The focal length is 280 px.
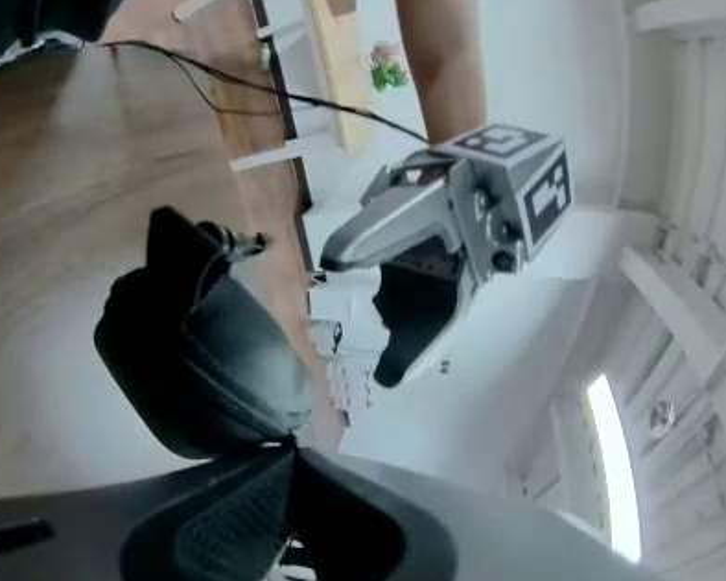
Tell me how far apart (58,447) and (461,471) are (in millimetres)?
5291

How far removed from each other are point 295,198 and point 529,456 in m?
4.69

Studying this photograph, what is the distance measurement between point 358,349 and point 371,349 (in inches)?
6.17

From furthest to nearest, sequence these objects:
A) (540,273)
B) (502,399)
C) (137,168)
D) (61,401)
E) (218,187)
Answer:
1. (502,399)
2. (540,273)
3. (218,187)
4. (137,168)
5. (61,401)

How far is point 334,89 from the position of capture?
1.12m

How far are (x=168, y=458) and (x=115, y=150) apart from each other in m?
0.46

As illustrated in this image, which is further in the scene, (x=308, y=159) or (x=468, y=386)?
(x=468, y=386)

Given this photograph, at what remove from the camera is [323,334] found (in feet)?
9.16

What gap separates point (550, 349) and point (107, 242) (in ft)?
11.41

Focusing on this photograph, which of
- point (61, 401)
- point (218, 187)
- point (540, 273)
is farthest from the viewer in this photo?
point (540, 273)

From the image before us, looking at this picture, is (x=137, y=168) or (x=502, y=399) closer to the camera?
(x=137, y=168)

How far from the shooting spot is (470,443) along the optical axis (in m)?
3.77

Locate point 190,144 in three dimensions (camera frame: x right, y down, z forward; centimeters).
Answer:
(-25.5, -23.3, 34.8)

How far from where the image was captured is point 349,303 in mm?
2630

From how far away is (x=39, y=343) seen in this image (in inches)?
6.32

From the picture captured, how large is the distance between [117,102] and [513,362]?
3518 mm

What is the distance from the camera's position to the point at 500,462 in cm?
382.6

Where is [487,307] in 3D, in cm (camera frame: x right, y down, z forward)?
(122.8, 15.5, 273.2)

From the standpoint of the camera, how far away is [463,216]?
7.24 inches

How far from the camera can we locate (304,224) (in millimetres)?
2457

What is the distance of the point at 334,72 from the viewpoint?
1106 millimetres

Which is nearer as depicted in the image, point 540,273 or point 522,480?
point 540,273

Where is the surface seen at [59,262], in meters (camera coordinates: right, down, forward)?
(-0.314, -0.034, 0.183)
